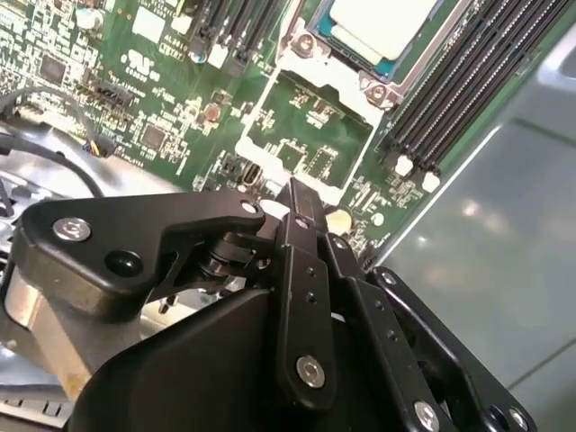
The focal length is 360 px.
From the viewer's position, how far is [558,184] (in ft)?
0.493

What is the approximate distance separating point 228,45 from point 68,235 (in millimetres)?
139

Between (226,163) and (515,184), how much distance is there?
0.152 m

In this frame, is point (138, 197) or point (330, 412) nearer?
point (330, 412)

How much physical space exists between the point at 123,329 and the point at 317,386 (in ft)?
0.122

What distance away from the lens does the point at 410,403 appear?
0.067 meters

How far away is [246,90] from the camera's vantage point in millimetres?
193

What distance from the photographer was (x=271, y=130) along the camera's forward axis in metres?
0.204

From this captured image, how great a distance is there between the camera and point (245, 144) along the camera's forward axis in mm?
173

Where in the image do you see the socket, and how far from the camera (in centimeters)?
[306,43], 17.7 centimeters

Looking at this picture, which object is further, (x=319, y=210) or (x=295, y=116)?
(x=295, y=116)

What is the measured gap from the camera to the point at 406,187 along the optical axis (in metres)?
0.224

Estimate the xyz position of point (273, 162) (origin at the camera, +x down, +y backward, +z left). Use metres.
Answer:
(-0.026, -0.178, 0.007)

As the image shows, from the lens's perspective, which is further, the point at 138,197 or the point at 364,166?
the point at 364,166

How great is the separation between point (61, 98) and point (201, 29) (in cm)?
8.9

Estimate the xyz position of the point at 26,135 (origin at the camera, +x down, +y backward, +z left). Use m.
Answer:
(-0.047, -0.207, 0.153)

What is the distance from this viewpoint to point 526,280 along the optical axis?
14.3 cm

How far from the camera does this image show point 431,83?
191mm
